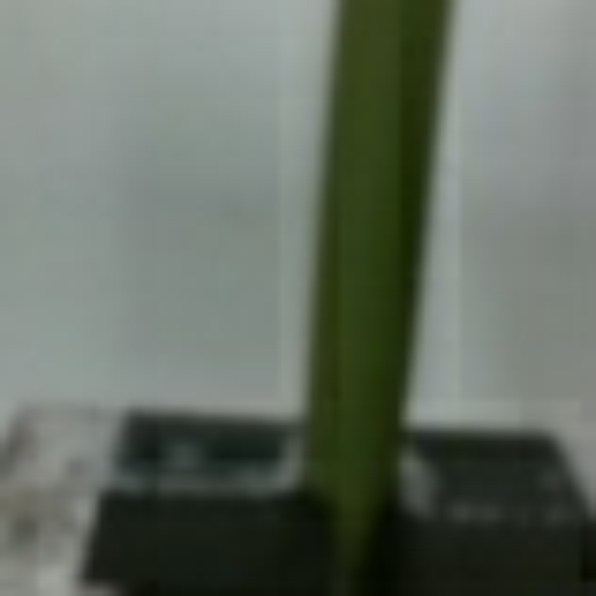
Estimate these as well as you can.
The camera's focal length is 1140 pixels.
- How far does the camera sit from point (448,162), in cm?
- 25.4 centimeters or so.
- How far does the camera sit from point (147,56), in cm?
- 24.6 centimeters or so.
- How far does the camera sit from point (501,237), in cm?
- 25.9 centimeters or so.
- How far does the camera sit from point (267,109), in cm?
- 24.9 centimeters or so.
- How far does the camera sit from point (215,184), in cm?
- 25.3 centimeters or so.
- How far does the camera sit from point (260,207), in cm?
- 25.5 centimeters or so.
